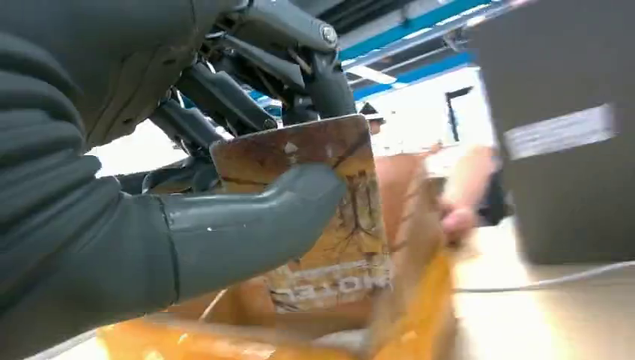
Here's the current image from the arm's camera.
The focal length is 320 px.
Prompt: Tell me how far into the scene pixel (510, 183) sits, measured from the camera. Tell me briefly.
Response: Depth: 0.277 m.

